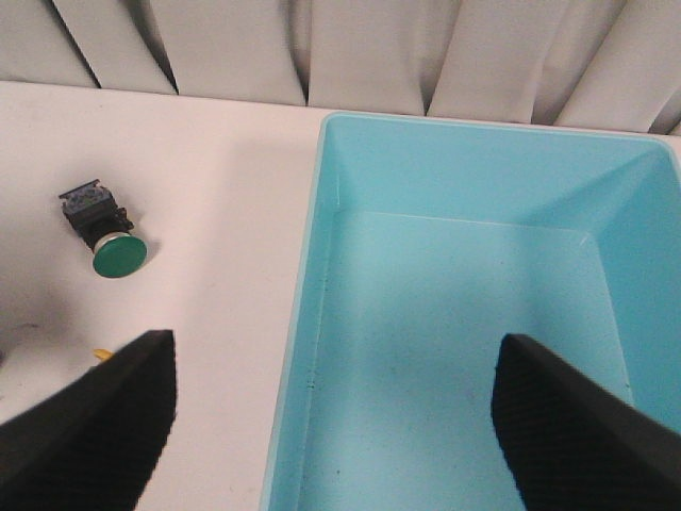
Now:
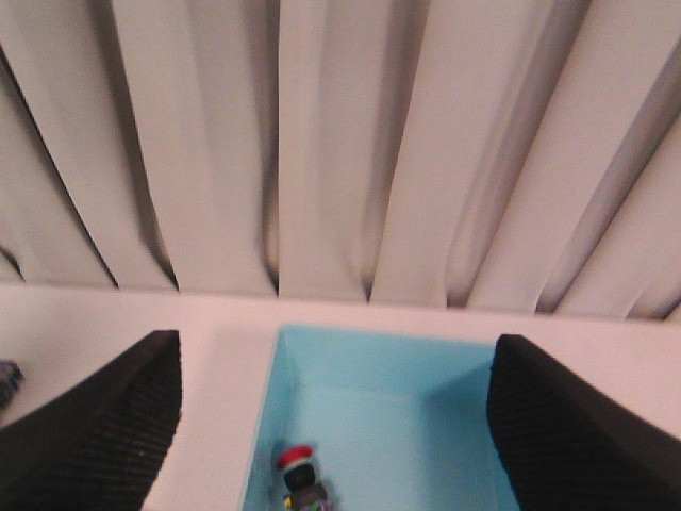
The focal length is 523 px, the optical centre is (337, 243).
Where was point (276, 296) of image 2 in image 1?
[305, 102]
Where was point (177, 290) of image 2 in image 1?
[175, 93]
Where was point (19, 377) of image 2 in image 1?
out of view
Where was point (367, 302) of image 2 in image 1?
[424, 117]
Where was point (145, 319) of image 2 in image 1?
[134, 126]
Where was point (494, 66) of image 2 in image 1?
out of view
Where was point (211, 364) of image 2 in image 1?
[221, 182]
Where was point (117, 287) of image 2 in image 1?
[98, 86]
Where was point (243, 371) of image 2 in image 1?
[263, 191]
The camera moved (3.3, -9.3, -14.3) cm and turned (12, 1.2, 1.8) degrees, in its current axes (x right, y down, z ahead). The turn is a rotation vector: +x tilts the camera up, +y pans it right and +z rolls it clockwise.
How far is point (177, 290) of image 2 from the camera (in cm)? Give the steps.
Same point in image 1: (175, 93)
Lens distortion: small
Without the rotation = (175, 93) rotated by (-12, -1.2, -1.8) degrees = (166, 211)
Shift in y = 211 − 290 = -79 px
Pixels from centre = 211 − 243 = -32 px
Depth = (focal length × move down − pixels from centre × move ahead) / shift = (523 × (-9.3) − (-32) × (-14.3)) / (-79) = (-4863.9 − 457.6) / (-79) = -5321.5 / (-79) = 67.4 cm
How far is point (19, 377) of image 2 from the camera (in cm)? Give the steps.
Same point in image 1: out of view, so can't triangulate
Depth by eye ≈ 57.9 cm
